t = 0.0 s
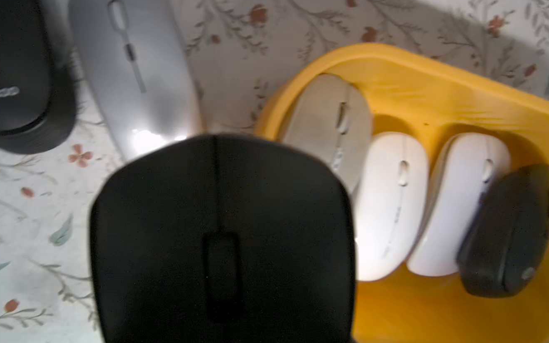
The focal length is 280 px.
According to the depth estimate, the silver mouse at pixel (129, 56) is 13.8 centimetres from the camera.
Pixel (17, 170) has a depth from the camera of 15.2 centimetres.
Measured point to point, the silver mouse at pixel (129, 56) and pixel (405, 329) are 24.7 centimetres apart.
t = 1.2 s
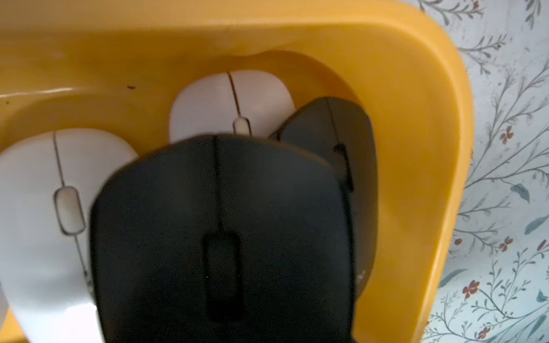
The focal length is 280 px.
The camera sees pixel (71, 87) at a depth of 9.3 centimetres.
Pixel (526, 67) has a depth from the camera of 20.8 centimetres.
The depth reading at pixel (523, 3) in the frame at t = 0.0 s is 23.1 centimetres.
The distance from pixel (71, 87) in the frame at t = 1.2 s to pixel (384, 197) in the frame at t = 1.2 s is 13.0 centimetres.
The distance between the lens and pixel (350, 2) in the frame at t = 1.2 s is 6.7 centimetres.
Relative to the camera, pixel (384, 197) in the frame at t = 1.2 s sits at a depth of 12.5 centimetres.
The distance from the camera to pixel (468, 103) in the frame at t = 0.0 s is 18.3 centimetres.
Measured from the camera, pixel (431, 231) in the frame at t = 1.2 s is 11.3 centimetres away.
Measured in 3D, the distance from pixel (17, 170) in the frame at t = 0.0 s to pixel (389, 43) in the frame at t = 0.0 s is 25.8 centimetres.
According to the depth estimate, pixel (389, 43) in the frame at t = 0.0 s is 20.7 centimetres from the camera.
